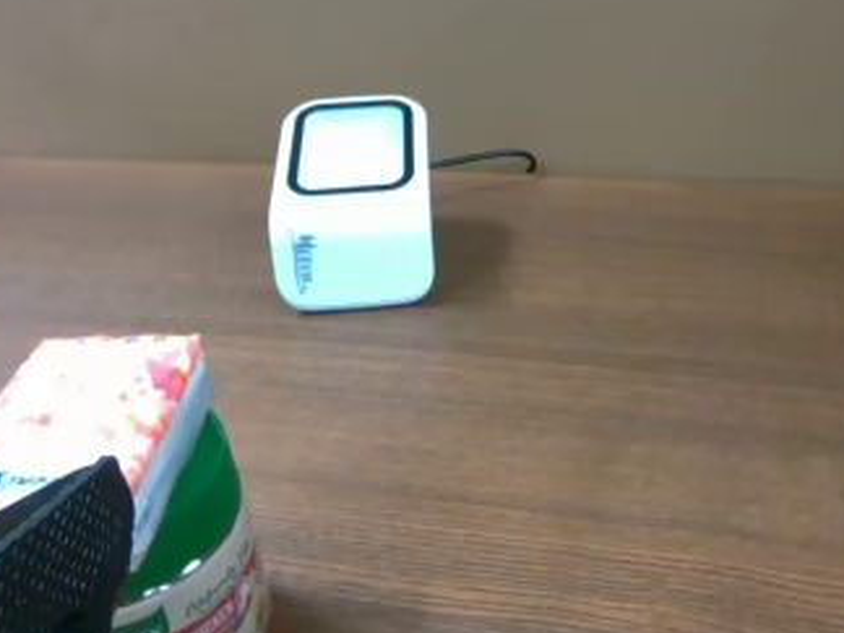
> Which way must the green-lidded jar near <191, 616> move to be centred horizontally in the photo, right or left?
right
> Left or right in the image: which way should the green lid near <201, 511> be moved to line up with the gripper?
right
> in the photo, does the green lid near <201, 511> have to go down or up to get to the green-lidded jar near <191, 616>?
down
